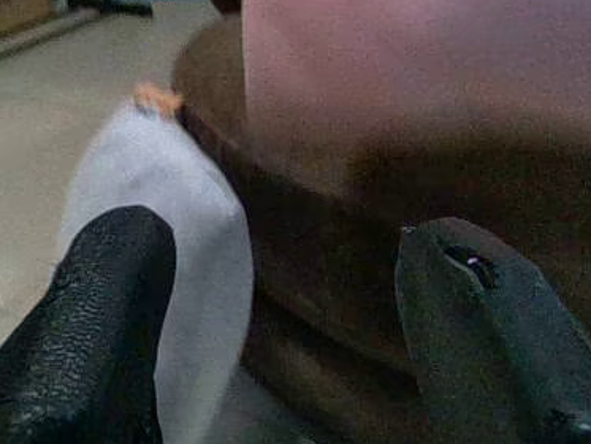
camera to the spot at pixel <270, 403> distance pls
76.0 cm, roughly.
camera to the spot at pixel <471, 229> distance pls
9.0 cm, roughly.
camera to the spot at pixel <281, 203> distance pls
50.9 cm, roughly.
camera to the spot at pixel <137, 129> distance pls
52.3 cm, roughly.
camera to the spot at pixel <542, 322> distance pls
7.0 cm, roughly.
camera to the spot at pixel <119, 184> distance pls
48.7 cm, roughly.
